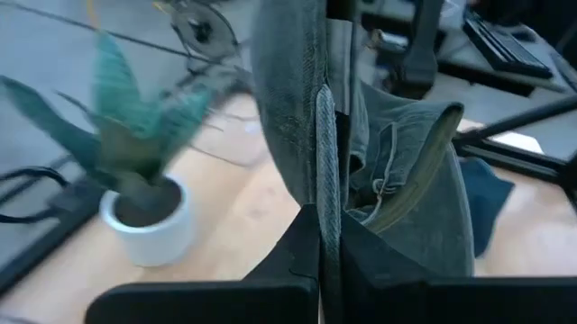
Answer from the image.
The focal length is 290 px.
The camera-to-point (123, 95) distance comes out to 11.6 inches.
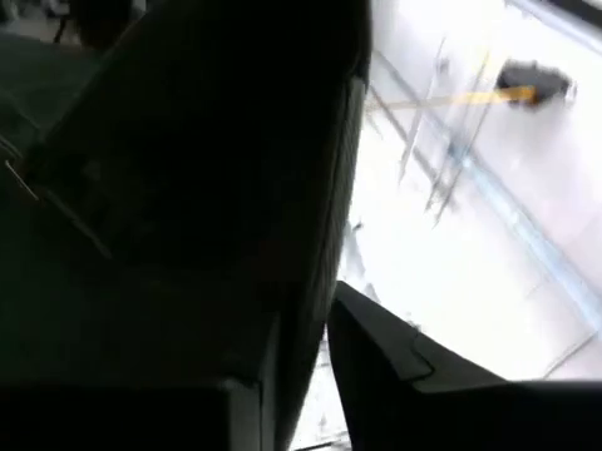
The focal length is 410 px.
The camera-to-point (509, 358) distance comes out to 128.9 inches.
